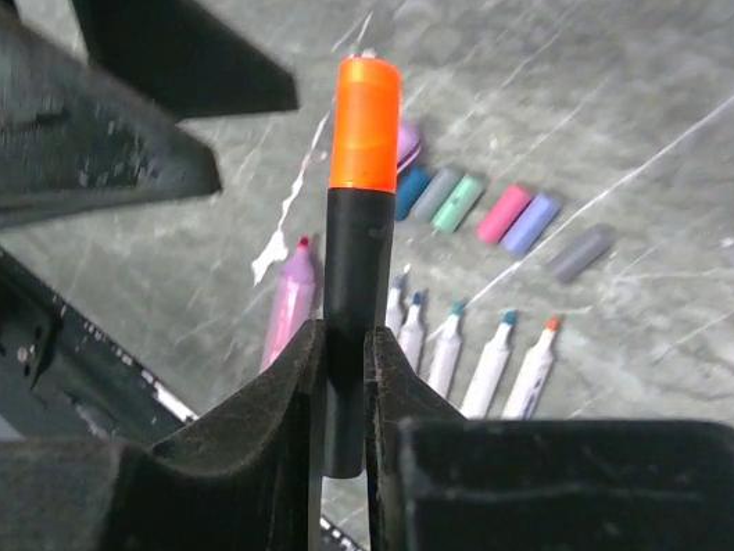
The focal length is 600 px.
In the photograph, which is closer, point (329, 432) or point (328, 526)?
point (329, 432)

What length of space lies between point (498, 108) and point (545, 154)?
0.110 feet

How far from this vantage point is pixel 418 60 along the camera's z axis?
31.5 centimetres

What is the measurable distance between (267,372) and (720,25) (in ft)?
0.843

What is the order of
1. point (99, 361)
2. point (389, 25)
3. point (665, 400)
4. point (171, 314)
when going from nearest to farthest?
point (665, 400) → point (389, 25) → point (171, 314) → point (99, 361)

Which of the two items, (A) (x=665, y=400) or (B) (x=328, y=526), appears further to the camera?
(B) (x=328, y=526)

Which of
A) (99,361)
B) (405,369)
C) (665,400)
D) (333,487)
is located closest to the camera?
(405,369)

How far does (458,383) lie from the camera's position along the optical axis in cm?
32.5

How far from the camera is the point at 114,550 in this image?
0.035 meters

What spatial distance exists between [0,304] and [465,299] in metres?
0.377

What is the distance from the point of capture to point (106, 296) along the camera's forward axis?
43.6cm

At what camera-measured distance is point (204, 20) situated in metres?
0.208

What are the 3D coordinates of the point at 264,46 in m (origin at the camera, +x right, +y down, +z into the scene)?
(-0.061, -0.137, 0.356)

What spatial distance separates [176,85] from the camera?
0.219 m

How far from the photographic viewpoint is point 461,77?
0.306 meters

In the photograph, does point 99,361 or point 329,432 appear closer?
point 329,432

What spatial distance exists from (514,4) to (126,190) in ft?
0.746

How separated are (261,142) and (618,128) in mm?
201

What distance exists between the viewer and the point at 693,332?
272mm

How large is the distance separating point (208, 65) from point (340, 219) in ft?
0.338

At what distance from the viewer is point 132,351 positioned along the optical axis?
0.431 m

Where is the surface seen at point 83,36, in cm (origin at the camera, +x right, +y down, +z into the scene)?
(-10.2, -8.6, 21.5)

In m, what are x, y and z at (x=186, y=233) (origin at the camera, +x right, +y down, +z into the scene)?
(-0.119, -0.028, 0.397)
